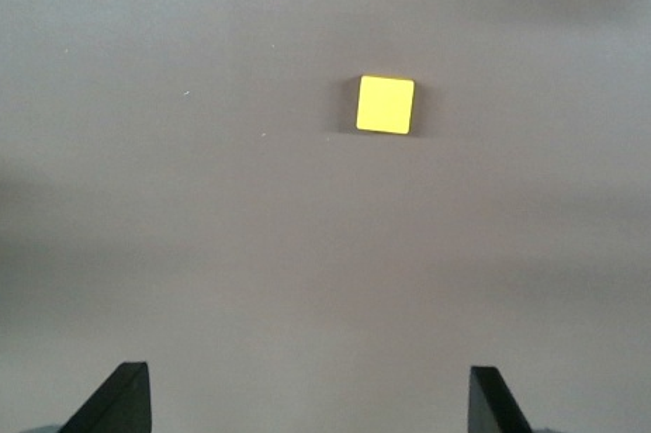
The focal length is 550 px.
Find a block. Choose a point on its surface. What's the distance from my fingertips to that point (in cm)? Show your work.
Where the fingertips would meet: pixel (315, 380), depth: about 16.4 cm
Block: pixel (385, 96), depth: about 51.4 cm
Ahead = object depth - fingertip depth = 51.4 - 16.4 = 35.0 cm
Right of the fingertips: about 4.4 cm
Down from the fingertips: about -14.1 cm
Straight-line distance = sqrt(ahead^2 + right^2 + down^2) = sqrt(35.0^2 + 4.4^2 + (-14.1)^2) = 38.0 cm
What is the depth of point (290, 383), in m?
0.639
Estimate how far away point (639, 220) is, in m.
0.575
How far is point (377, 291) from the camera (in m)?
0.607
